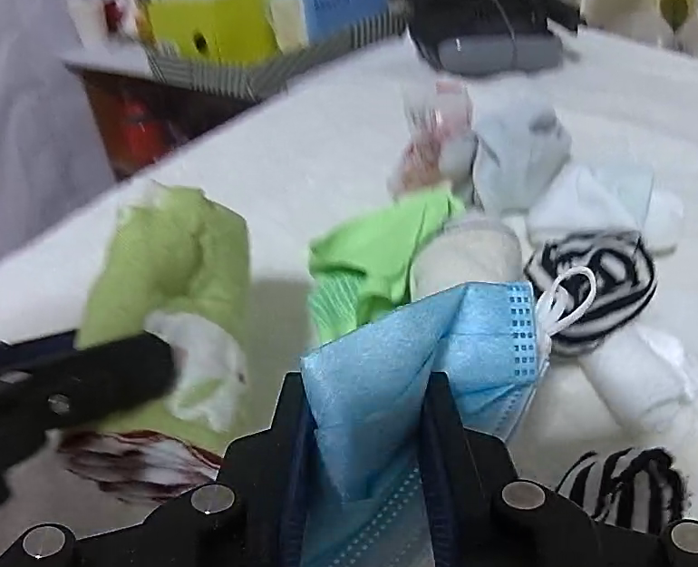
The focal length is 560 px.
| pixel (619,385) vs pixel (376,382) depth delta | 9 centimeters |
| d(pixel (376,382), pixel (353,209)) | 24 centimeters |
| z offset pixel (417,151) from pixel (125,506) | 12 centimeters |
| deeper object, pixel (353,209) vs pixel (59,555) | pixel (353,209) |
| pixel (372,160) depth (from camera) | 39 centimeters |
